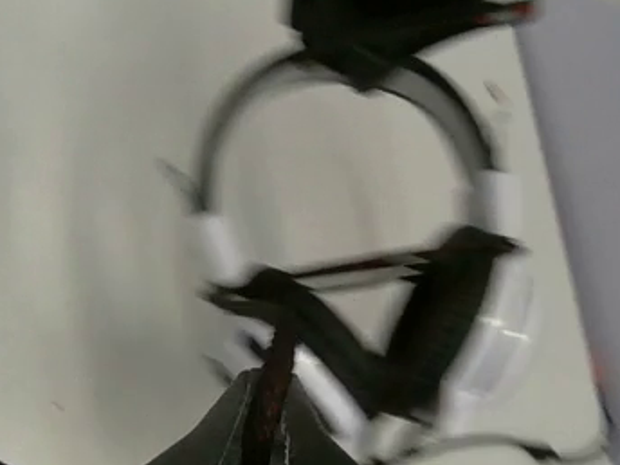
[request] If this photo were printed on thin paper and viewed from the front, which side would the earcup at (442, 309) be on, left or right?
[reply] right
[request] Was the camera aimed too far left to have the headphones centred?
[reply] yes
